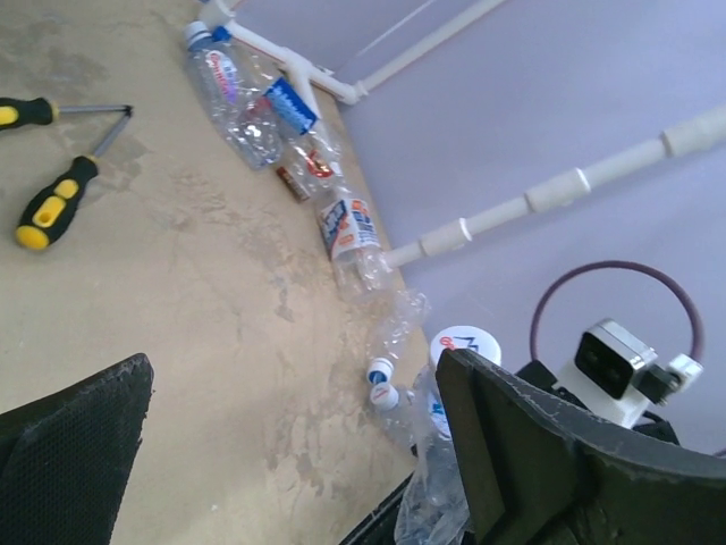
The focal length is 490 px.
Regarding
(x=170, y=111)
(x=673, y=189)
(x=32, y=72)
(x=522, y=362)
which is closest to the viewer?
(x=32, y=72)

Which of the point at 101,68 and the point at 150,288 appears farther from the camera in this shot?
the point at 101,68

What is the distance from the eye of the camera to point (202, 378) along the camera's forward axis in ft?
1.403

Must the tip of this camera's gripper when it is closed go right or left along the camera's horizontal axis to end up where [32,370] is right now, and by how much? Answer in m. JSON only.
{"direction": "left", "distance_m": 0.204}

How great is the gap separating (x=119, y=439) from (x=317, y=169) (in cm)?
55.3

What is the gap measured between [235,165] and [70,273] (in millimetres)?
274

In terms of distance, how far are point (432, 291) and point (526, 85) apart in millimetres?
384

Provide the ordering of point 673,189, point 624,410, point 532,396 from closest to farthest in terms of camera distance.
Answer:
1. point 532,396
2. point 624,410
3. point 673,189

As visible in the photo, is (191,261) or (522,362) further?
(522,362)

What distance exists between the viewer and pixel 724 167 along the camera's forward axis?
2.311 feet

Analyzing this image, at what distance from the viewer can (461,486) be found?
0.777 feet

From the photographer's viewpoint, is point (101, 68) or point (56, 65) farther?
point (101, 68)

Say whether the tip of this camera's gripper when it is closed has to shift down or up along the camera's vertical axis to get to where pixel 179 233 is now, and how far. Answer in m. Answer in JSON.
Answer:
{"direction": "up", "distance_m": 0.064}

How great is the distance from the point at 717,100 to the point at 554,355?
42.9cm

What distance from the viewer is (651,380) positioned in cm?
33.0

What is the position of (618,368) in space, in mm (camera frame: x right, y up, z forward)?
(173, -65, 341)

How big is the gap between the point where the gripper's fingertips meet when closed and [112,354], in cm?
28.2

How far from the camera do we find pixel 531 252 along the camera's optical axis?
0.833 metres

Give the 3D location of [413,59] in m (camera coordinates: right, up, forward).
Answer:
(0.091, 0.391, 0.906)

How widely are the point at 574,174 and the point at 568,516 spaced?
1.895 feet

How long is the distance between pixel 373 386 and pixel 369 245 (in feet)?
0.624

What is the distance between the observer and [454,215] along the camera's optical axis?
0.894 m

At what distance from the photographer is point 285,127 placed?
637 millimetres

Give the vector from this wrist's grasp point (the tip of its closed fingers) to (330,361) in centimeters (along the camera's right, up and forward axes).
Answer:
(-2.3, -8.5, 45.5)

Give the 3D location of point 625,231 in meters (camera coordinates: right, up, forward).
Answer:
(0.397, 0.063, 0.764)

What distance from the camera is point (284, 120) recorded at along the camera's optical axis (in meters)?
0.660

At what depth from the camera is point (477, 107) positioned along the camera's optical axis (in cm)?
86.9
